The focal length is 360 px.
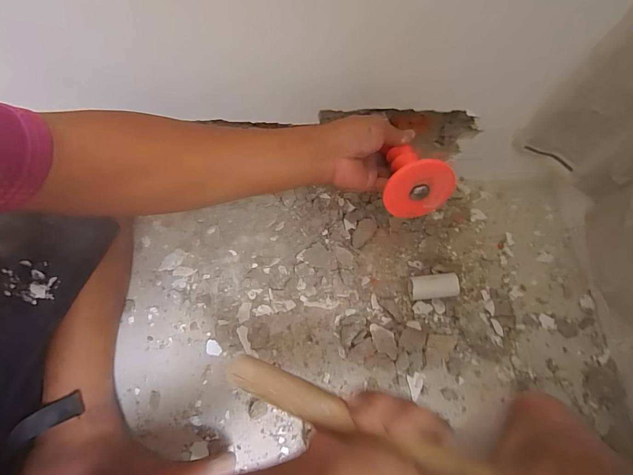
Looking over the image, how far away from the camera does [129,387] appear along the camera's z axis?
0.47 metres

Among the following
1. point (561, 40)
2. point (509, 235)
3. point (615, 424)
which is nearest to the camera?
point (561, 40)

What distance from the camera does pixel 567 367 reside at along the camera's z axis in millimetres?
457

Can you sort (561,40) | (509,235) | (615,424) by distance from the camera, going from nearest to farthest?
(561,40) → (615,424) → (509,235)

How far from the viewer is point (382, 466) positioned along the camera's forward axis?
0.21 metres

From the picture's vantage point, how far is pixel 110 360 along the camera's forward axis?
44.7 centimetres

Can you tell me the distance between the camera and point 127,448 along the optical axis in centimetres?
39.7

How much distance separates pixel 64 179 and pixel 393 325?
0.40 metres

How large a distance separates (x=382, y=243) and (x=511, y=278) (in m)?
0.19

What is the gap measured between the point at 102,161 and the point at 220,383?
12.17 inches

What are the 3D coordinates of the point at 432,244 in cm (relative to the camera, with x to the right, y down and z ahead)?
(17.6, 1.1, 54.1)

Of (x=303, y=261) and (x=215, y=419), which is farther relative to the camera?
(x=303, y=261)

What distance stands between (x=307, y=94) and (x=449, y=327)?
14.23 inches

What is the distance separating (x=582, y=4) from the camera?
0.34 m

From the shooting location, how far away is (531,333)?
0.48 metres

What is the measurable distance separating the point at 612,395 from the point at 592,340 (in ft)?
0.22

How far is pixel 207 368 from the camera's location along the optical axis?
474mm

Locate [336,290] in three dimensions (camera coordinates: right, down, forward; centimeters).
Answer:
(2.9, 7.6, 51.1)

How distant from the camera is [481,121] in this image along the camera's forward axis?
483 millimetres

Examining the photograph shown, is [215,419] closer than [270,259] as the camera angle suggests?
Yes

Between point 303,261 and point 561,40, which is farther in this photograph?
point 303,261

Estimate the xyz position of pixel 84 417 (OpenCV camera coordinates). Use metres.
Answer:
(-0.266, 0.207, 0.408)

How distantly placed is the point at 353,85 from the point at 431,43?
0.323 feet
